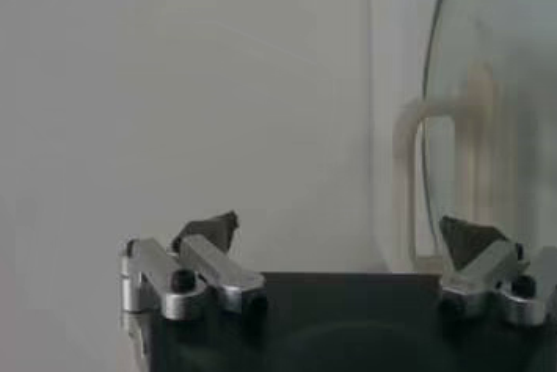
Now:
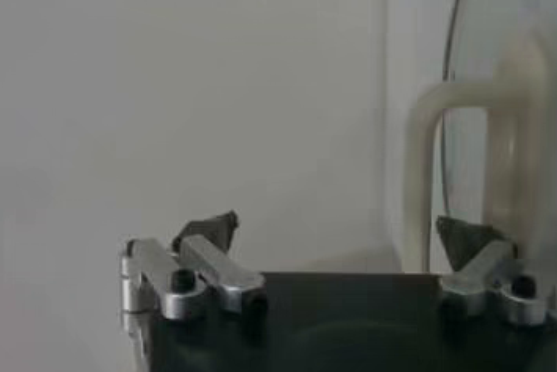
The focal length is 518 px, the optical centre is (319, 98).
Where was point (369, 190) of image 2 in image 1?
[358, 206]
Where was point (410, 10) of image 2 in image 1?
[392, 43]
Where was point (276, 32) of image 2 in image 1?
[274, 63]
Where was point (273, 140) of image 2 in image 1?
[271, 161]
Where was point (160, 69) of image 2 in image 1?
[169, 98]
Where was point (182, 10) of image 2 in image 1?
[190, 44]
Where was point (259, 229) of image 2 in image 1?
[258, 245]
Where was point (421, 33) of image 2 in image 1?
[402, 62]
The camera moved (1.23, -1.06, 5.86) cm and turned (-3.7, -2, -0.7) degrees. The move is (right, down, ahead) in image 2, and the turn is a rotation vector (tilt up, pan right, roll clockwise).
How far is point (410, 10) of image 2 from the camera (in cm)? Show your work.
In image 1: (392, 43)
Lens distortion: small
Without the rotation = (392, 43) rotated by (3.7, 2, 0.7) degrees = (412, 10)
Parallax in x = 412 - 410 = 2 px, too small to triangulate
Depth ≈ 41.2 cm
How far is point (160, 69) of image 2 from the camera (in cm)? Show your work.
In image 1: (169, 98)
Lens distortion: small
Without the rotation = (169, 98) rotated by (3.7, 2, 0.7) degrees = (188, 63)
Parallax in x = 188 - 160 = 28 px
Pixels from centre = 188 - 319 = -131 px
Depth = (focal length × move right - pixels from centre × move ahead) / parallax = (518 × 1.23 - (-131) × 5.86) / 28 = (637.14 - (-767.66)) / 28 = 1404.8 / 28 = 50.2 cm
